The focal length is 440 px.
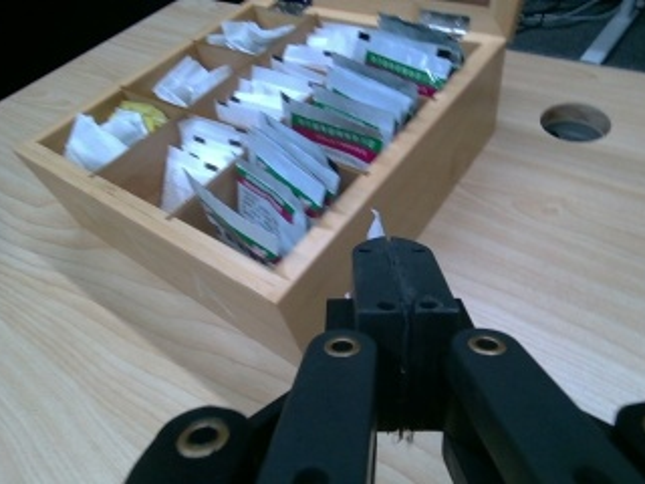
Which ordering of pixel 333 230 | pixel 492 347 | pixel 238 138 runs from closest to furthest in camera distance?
pixel 492 347 < pixel 333 230 < pixel 238 138

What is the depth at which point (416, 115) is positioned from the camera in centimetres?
23.5

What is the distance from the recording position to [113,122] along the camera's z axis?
0.977 feet

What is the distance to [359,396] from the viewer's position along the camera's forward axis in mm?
61

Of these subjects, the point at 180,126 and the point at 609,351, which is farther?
the point at 180,126

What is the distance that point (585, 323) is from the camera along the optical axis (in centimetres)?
22.0

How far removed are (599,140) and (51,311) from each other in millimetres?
395

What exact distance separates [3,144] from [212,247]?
1.216ft

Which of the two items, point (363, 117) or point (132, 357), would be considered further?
point (132, 357)

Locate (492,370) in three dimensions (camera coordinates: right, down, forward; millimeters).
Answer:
(26, 19, 64)

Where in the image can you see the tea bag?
(375, 224)

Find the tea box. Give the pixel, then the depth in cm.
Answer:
[230, 289], 20.2 cm

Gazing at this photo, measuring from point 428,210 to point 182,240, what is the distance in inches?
5.86

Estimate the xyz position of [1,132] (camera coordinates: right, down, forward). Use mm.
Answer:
(-322, -110, 459)

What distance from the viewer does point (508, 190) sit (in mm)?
288

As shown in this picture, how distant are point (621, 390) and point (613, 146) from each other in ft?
0.60

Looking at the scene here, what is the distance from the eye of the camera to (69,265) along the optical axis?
318 millimetres

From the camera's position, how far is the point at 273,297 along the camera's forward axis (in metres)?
0.18

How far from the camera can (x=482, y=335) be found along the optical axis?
0.07m
